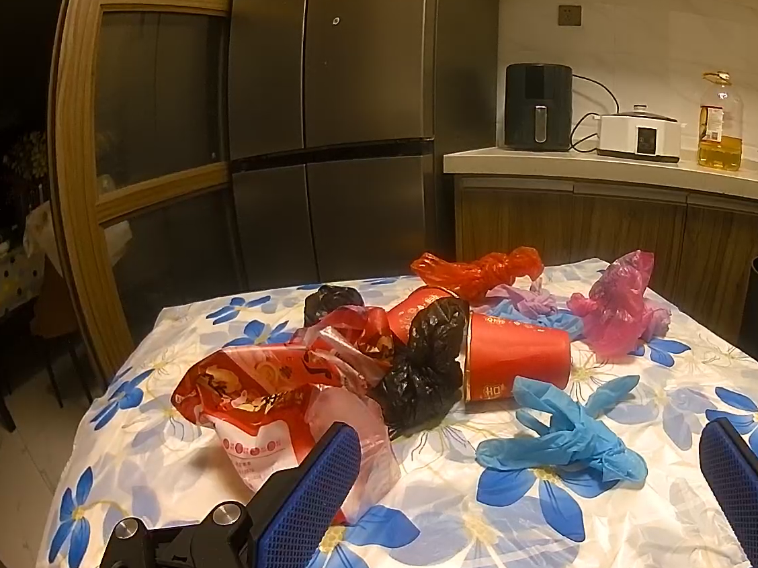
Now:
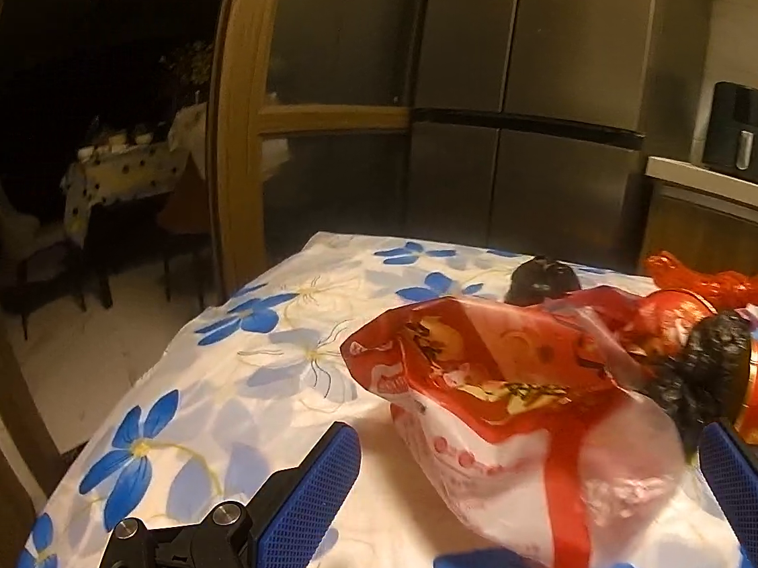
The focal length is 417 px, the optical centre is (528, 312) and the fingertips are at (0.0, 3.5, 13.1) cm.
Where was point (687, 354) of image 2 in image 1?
[411, 342]
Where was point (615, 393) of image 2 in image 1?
[312, 389]
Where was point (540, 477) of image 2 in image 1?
[291, 453]
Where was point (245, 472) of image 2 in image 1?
[144, 505]
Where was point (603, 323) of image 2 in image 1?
[343, 336]
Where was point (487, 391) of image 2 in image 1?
[254, 405]
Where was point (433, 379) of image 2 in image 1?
[223, 405]
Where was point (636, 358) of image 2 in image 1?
[372, 355]
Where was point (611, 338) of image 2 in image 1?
[350, 346]
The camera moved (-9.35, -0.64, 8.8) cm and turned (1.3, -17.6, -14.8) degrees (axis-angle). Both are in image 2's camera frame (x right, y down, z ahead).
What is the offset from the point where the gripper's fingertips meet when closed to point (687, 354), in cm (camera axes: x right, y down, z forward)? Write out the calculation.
Match in image 1: (411, 342)
Lens distortion: too large to triangulate
Estimated depth ≈ 23.8 cm
Right of the camera ≈ 9.7 cm
Down from the camera ≈ 2.5 cm
Offset = (right, down, depth) - fingertips = (9.7, 2.5, 23.8) - (0.0, 3.5, 13.1) = (9.7, -1.0, 10.7) cm
Is that point where the fingertips would close? no
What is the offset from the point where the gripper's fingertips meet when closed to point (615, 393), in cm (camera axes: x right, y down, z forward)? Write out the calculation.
Match in image 1: (312, 389)
Lens distortion: too large to triangulate
Estimated depth ≈ 14.8 cm
Right of the camera ≈ 3.2 cm
Down from the camera ≈ 3.0 cm
Offset = (right, down, depth) - fingertips = (3.2, 3.0, 14.8) - (0.0, 3.5, 13.1) = (3.2, -0.5, 1.7) cm
Is that point where the fingertips would close? no
